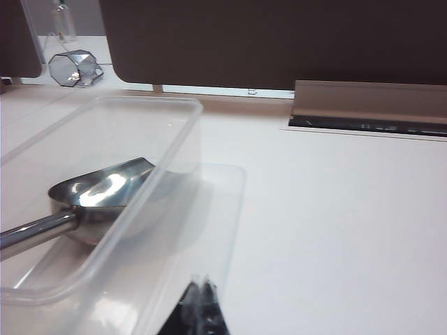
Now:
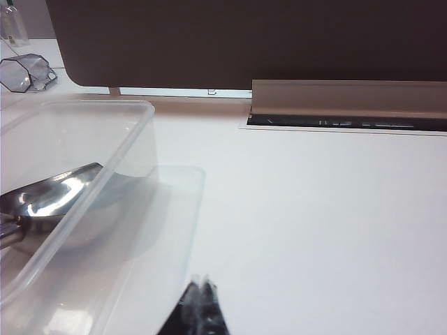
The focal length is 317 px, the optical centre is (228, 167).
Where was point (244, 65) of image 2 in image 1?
[288, 66]
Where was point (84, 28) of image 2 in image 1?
[132, 26]
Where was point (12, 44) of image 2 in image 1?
[61, 40]
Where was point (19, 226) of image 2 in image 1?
[74, 215]
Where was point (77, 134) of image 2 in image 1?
[126, 129]
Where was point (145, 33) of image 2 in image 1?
[191, 32]
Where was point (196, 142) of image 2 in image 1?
[237, 141]
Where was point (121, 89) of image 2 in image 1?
[164, 87]
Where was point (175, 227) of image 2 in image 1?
[218, 226]
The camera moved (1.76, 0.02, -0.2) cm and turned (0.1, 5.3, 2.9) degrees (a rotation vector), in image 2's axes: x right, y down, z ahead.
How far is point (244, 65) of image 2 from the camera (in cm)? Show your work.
Match in image 1: (288, 66)
Lens distortion: small
With the camera's turn undone = (288, 66) rotated by (-0.1, -5.3, -2.9) degrees = (253, 66)
Shift in x = 253 - 244 = 9 px, too small to triangulate
Depth ≈ 62.8 cm
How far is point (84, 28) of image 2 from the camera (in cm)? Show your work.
Match in image 1: (132, 26)
Lens distortion: small
With the camera's turn undone = (132, 26) rotated by (-0.1, -5.3, -2.9) degrees = (92, 28)
Shift in x = 92 - 84 = 8 px, too small to triangulate
Depth ≈ 63.6 cm
